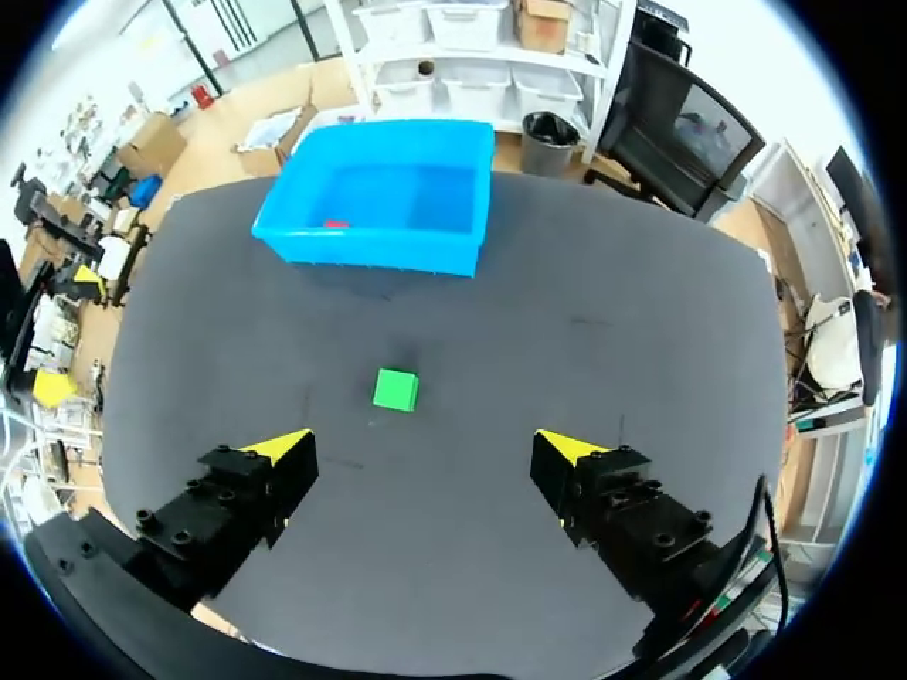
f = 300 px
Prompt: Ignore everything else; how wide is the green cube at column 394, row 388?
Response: 3.4 cm or so.

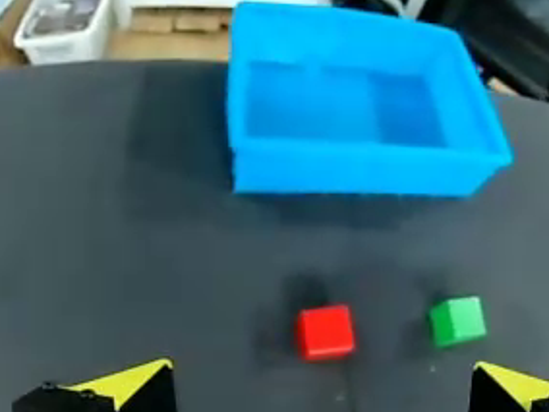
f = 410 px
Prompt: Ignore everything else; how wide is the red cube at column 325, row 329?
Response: 3.7 cm or so.

